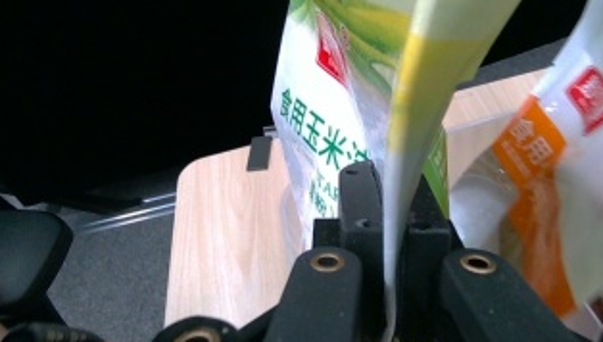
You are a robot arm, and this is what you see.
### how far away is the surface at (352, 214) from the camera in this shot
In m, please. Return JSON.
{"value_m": 0.083}

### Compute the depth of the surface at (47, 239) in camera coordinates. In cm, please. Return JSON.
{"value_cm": 35.2}

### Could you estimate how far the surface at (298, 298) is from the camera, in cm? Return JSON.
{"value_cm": 6.2}

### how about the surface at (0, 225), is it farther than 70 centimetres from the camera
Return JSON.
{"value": false}

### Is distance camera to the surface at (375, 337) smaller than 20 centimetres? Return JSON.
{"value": true}

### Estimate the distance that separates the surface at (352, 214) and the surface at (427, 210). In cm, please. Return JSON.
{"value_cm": 1.5}

